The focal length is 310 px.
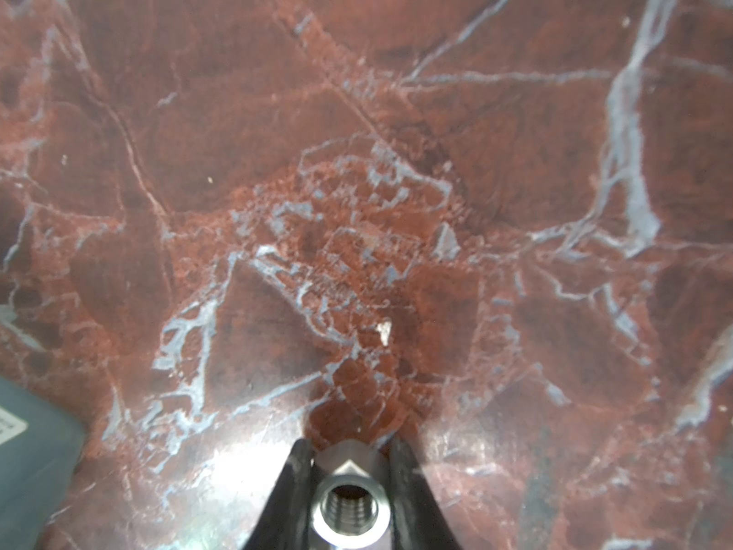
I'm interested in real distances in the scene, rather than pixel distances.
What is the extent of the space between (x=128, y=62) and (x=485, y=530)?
0.551ft

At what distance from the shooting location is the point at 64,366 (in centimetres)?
9.5

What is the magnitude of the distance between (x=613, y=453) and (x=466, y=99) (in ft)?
0.344

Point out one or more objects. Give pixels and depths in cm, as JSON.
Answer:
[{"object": "silver nut", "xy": [349, 505], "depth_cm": 9.1}]

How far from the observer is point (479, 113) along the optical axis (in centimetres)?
8.2

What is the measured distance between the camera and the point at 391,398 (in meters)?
0.095

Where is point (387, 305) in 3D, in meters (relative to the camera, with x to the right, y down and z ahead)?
(0.006, 0.008, 0.090)

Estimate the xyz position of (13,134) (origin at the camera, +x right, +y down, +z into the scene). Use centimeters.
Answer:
(-10.2, -3.8, 8.3)

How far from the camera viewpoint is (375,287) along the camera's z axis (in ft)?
0.293

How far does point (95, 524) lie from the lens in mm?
105

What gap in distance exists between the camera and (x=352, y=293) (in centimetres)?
9.0

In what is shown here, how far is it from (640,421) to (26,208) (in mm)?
191

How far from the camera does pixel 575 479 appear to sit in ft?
0.324

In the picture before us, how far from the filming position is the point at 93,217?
0.087 metres

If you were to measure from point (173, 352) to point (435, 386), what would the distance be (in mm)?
81
